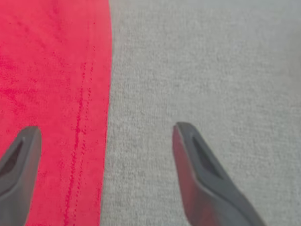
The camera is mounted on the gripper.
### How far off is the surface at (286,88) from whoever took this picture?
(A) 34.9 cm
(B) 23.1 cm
(B)

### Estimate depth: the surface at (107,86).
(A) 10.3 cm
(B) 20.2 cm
(B)

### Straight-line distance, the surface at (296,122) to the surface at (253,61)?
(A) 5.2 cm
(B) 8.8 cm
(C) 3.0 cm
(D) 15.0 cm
(A)

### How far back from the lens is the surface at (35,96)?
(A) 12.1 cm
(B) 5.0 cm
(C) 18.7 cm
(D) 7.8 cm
(C)

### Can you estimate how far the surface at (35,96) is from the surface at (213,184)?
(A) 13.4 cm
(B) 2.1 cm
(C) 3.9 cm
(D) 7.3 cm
(A)

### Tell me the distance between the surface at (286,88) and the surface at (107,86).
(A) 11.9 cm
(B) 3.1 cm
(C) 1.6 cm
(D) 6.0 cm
(A)

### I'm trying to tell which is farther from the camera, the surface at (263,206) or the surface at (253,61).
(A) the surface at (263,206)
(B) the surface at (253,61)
(B)

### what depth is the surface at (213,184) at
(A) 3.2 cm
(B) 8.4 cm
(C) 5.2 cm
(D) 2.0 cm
(B)

